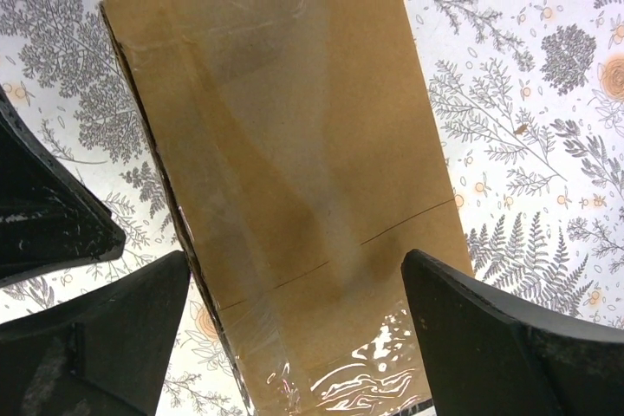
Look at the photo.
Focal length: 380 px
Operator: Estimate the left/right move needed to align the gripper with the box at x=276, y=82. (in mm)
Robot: Left: 7 millimeters
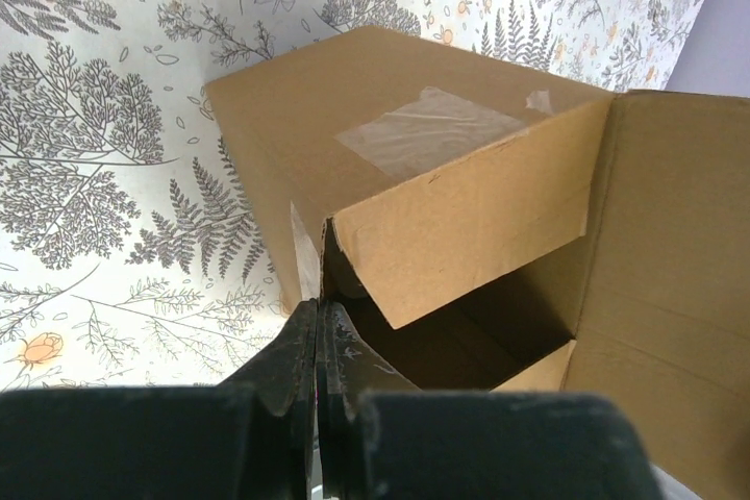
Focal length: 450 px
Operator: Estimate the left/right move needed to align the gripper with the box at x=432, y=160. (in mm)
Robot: Right: 34 millimeters
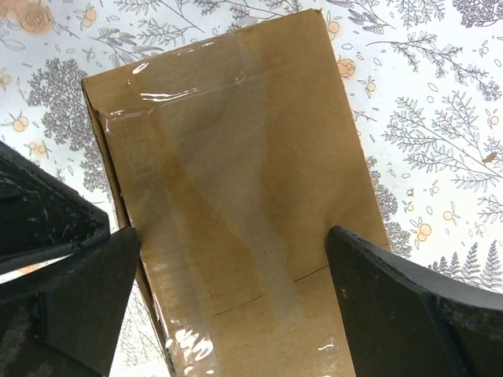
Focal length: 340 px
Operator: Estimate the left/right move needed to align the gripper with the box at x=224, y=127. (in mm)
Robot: Left: 3 millimeters
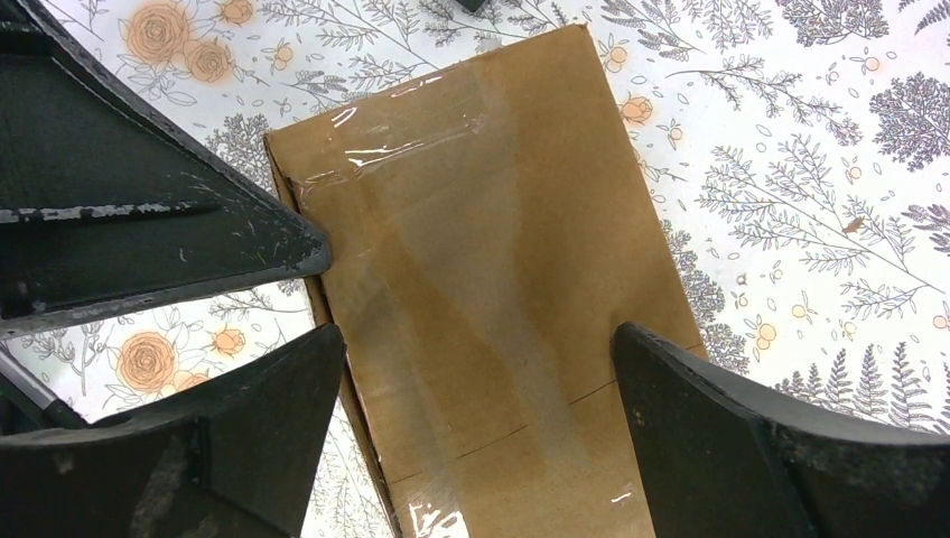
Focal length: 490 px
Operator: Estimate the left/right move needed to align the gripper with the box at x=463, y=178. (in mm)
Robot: Left: 4 millimeters
